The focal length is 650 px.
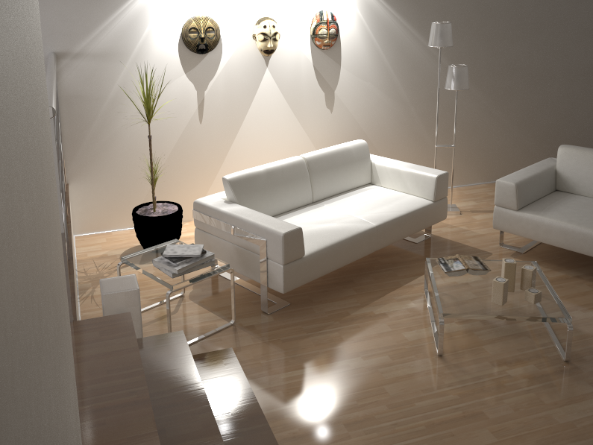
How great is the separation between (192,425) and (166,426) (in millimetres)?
100

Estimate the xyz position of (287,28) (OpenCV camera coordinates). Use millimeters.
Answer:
(-76, -1636, 5373)

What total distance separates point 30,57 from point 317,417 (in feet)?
8.54

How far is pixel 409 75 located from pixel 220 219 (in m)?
2.61

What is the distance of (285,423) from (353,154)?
250 centimetres

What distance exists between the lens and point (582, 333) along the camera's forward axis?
155 inches

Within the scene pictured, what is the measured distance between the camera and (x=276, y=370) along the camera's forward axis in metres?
3.61

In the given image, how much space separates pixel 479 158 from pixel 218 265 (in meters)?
3.57

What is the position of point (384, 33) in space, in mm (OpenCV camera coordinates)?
(789, -1689, 5686)

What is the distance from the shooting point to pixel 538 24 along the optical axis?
620 centimetres

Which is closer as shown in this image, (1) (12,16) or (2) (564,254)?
(1) (12,16)

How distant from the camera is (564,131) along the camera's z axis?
674 centimetres

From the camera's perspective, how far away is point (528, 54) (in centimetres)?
627

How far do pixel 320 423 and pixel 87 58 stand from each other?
129 inches

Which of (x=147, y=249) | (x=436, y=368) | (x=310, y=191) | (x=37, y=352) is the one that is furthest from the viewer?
(x=310, y=191)

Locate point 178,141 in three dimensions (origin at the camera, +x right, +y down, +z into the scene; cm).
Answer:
(-98, -67, 540)

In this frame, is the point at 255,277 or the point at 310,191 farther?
the point at 310,191

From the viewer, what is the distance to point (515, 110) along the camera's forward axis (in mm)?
6441

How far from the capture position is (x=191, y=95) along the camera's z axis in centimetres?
530

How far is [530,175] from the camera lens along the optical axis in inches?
193

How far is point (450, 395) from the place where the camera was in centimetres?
340

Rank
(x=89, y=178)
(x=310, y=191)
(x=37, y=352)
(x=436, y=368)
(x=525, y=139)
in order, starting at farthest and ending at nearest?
(x=525, y=139)
(x=89, y=178)
(x=310, y=191)
(x=436, y=368)
(x=37, y=352)

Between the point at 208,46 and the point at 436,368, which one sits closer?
the point at 436,368
